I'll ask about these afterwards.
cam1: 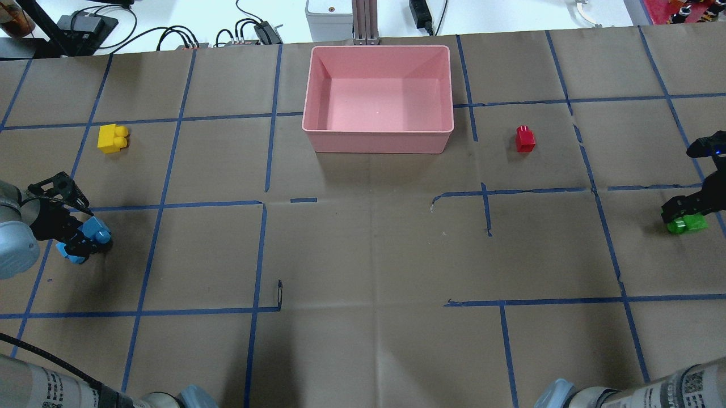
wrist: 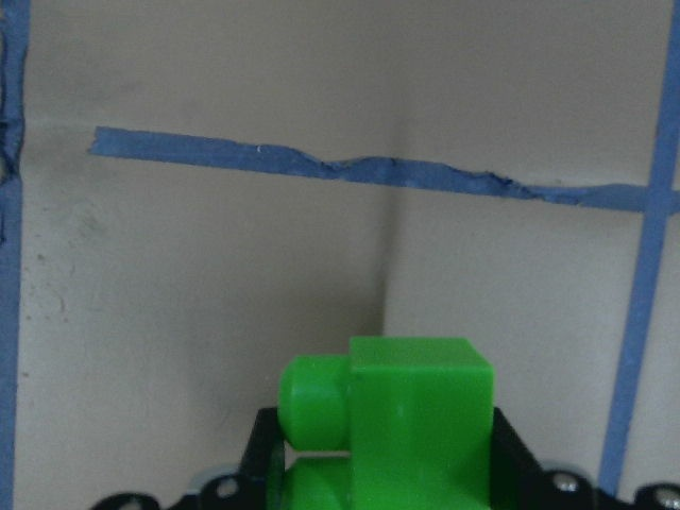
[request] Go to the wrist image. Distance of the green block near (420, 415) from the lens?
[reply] 13.1 centimeters
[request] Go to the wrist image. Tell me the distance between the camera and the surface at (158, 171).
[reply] 17.8 centimeters
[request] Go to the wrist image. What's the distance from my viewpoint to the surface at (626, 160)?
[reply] 18.7 centimeters
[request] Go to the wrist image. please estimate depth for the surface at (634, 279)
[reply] 19.3 centimeters
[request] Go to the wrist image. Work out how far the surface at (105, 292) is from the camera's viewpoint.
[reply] 18.1 centimeters
